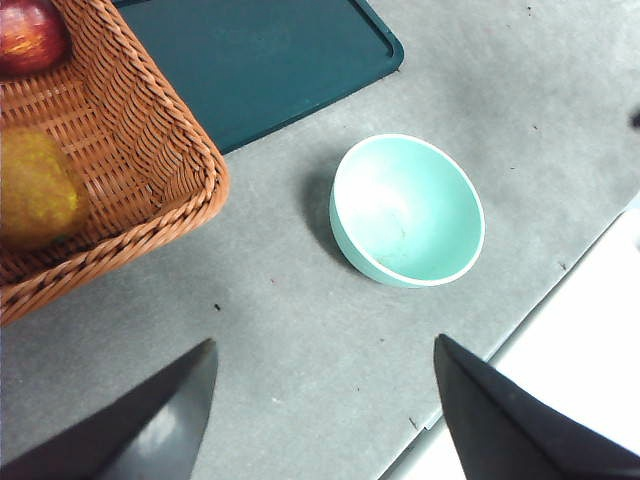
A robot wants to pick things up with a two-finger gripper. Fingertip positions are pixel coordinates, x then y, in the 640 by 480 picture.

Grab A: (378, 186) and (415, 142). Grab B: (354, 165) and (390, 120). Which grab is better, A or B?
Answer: A

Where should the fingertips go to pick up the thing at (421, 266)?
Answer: [[356, 137], [378, 183]]

